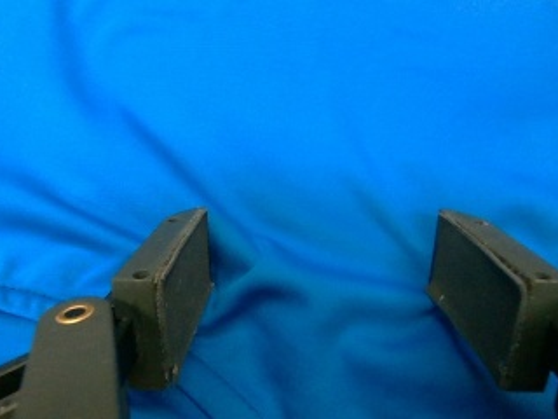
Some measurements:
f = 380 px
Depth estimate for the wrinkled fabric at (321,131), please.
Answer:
12.9 cm.
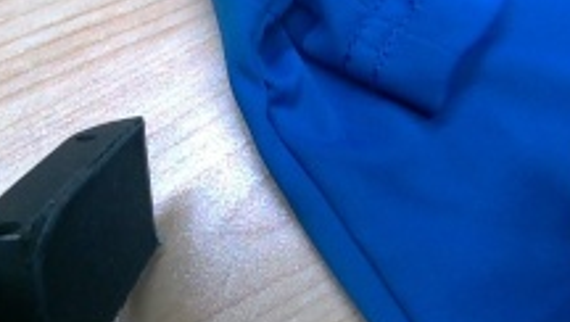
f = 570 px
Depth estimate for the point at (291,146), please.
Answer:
11.0 cm.
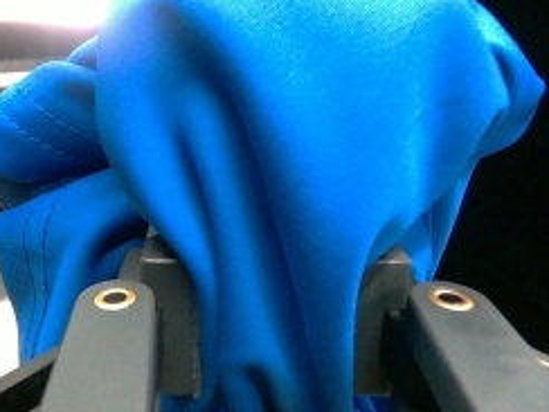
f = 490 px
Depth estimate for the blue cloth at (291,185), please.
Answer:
7.3 cm.
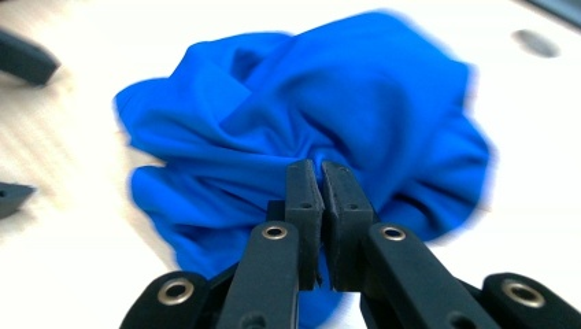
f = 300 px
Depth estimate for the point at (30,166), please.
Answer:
15.3 cm.
